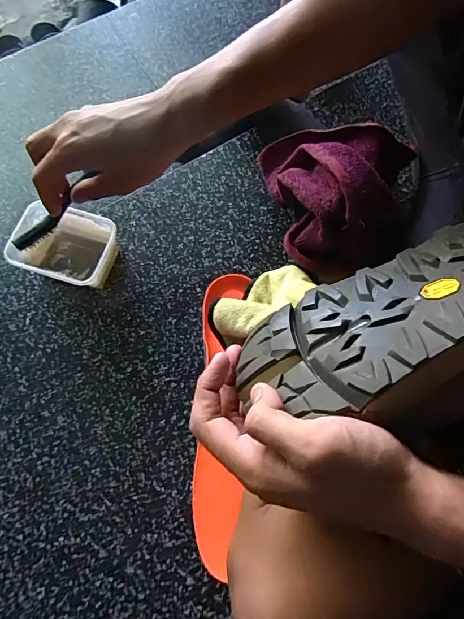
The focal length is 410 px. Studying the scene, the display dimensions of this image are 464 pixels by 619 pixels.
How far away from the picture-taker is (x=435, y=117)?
0.387 metres

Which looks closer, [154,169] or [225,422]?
[225,422]

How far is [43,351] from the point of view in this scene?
47.7cm

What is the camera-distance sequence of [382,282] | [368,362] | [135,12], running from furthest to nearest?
[135,12]
[382,282]
[368,362]

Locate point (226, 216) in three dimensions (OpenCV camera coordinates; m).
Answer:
(-0.006, -0.120, 0.511)

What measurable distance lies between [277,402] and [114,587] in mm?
311

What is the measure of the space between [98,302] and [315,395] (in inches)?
12.81

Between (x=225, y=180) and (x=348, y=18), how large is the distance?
0.882ft

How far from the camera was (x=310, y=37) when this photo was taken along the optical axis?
0.930 ft

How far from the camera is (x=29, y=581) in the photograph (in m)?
0.427

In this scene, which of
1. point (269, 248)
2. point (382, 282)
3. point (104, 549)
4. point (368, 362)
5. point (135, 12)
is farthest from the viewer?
point (135, 12)

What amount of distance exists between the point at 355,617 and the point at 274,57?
0.390m

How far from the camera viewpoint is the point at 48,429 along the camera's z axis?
1.502ft

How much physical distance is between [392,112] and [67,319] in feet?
1.657

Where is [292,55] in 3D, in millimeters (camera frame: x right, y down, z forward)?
(46, -195, 292)

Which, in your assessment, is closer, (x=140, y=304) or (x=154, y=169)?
(x=154, y=169)

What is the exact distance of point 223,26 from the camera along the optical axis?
784mm

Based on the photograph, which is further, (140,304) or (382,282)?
(140,304)

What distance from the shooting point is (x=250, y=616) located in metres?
0.298

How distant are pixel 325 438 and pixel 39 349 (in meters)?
0.375

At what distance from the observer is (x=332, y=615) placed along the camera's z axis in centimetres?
28.5

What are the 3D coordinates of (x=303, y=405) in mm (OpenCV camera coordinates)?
(41, 53, 242)

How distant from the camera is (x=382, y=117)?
0.540 m
